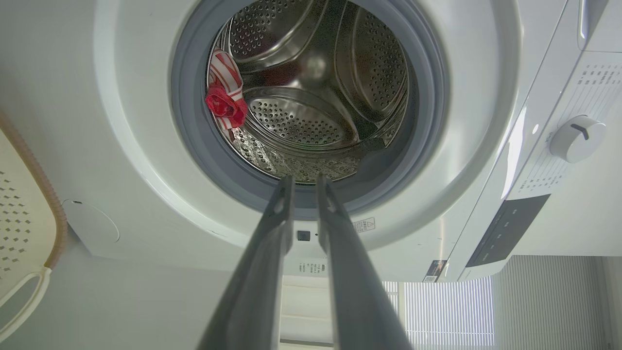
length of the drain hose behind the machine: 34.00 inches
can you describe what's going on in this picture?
the camera is looking into the open drum of a white front-loading washing machine, and the view looks turned on its side. there's a red and white striped piece of fabric in the metal drum, and a cream-coloured basket with holes at the left edge. the gripper's two fingers reach in from the bottom, and there are window blinds at the lower right.
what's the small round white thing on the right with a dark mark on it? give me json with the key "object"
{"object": "control knob"}
Let me know the depth of the clothes at pixel 226,104. In cm, please. Roughly is fine.
Around 40 centimeters
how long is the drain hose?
the drain hose is 34.00 inches long.
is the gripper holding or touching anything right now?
no, there's nothing visible between its fingers and it doesn't seem to be touching anything.
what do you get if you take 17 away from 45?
45 minus 17 is 28.
